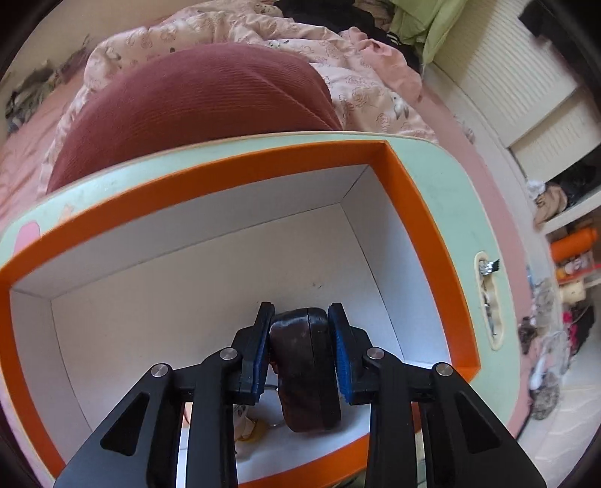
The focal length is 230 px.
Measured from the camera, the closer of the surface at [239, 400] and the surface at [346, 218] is the surface at [239, 400].
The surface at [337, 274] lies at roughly 15cm from the camera.
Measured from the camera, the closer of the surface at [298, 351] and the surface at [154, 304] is the surface at [298, 351].
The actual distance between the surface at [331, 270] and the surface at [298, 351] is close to 7cm.
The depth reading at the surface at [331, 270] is 15cm.
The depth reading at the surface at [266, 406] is 11cm.
